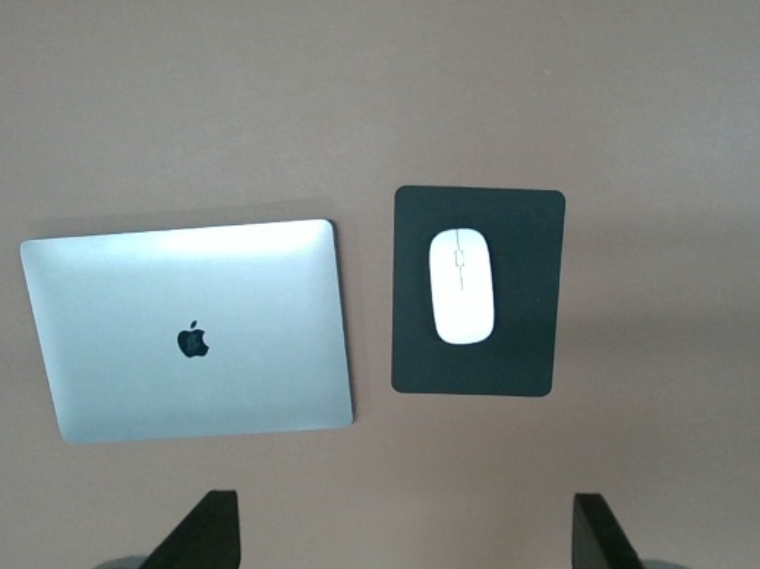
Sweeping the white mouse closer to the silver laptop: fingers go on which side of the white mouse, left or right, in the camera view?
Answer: right
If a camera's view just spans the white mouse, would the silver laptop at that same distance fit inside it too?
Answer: no
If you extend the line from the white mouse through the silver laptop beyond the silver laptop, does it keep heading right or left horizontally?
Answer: left
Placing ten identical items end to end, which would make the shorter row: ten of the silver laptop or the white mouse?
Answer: the white mouse
